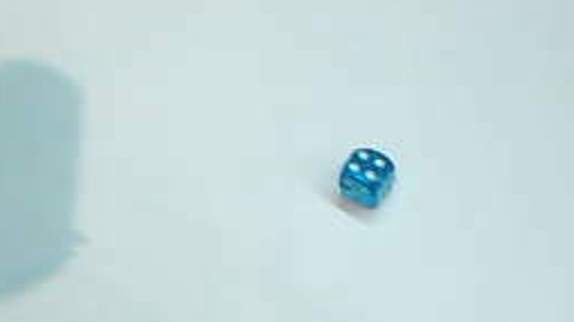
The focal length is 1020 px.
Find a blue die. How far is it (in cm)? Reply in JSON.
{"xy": [365, 181], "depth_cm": 27.4}
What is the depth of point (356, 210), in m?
0.281
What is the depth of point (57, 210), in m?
0.296
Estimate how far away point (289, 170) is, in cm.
29.4
